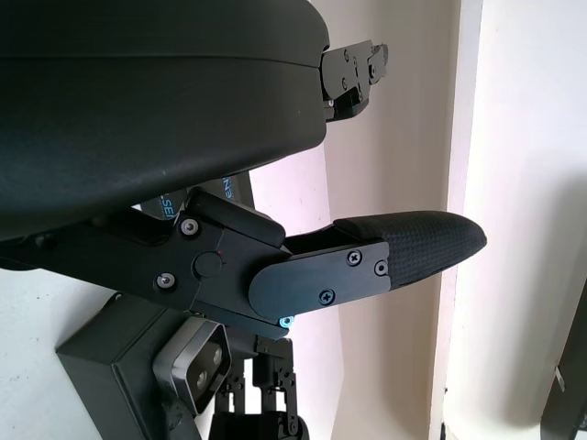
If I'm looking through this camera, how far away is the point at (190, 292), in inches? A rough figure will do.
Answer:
Around 3 in.
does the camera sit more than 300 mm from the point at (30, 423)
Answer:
no
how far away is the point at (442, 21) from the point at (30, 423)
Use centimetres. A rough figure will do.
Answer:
51 cm
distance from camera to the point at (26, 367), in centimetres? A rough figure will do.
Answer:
14 cm from the camera.
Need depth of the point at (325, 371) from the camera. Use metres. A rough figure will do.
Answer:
0.60 m from the camera.
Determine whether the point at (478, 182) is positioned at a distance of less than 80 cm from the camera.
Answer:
yes
